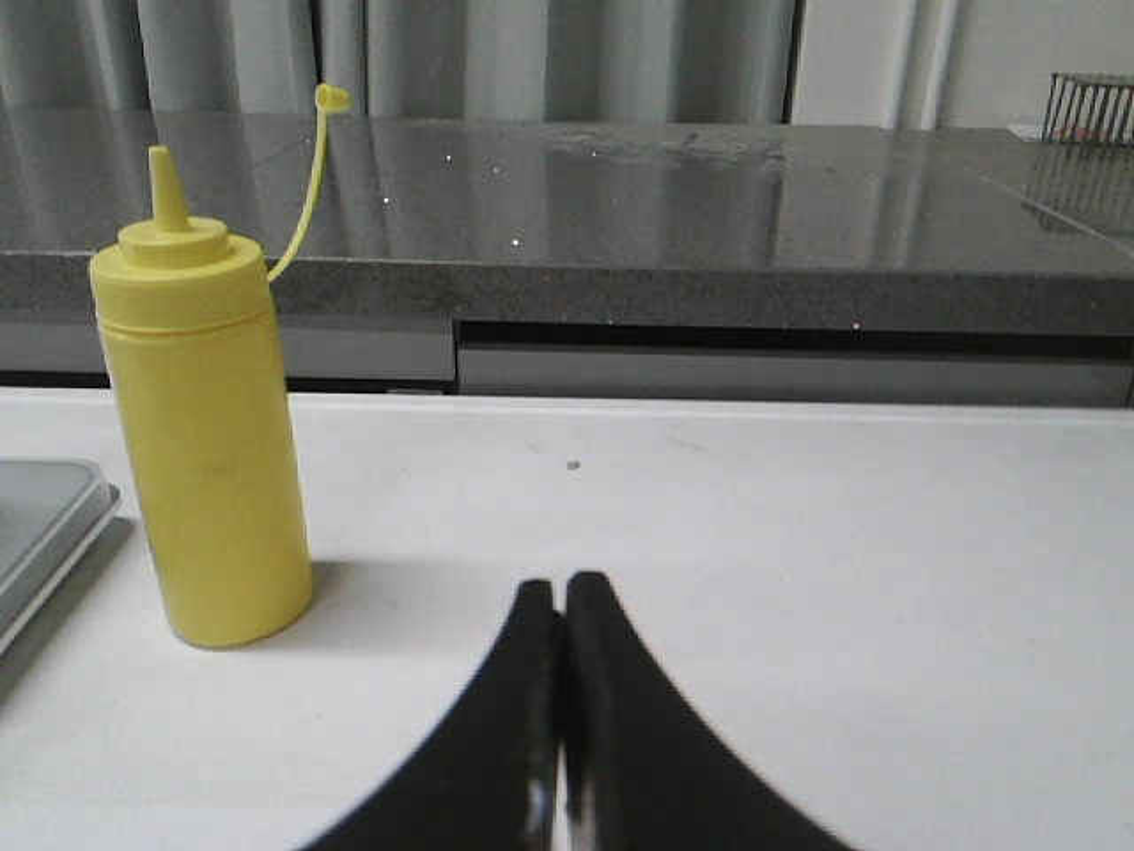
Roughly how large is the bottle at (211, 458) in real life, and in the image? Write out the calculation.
Real span: about 20.2 cm
Edge pixels: (156, 146), (244, 642)
Span in the image = sqrt((244 - 156)^2 + (642 - 146)^2) = 504 px
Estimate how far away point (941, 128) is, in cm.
108.5
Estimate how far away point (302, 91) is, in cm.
109.7
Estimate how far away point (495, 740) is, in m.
0.076
